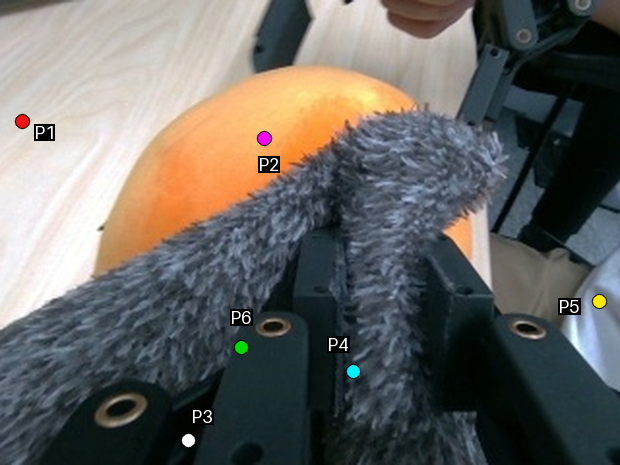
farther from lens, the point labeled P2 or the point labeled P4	the point labeled P2
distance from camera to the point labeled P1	234 mm
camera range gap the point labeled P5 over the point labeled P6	235 mm
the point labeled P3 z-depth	64 mm
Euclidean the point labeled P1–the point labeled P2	176 mm
